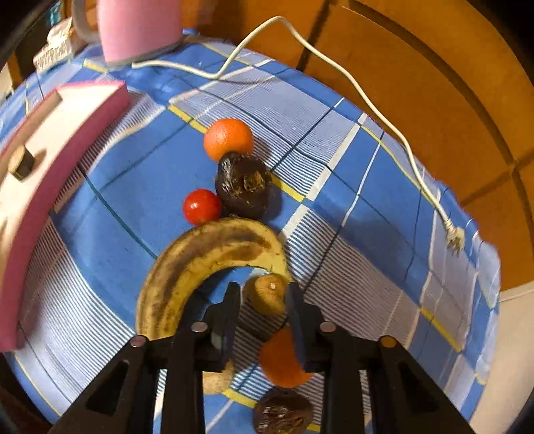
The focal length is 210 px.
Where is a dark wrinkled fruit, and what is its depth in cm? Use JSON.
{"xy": [243, 181], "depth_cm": 13.2}
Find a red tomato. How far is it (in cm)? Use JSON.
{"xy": [201, 207], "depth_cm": 12.8}
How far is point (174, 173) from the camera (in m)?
0.15
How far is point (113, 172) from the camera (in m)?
0.13
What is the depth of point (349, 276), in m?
0.16
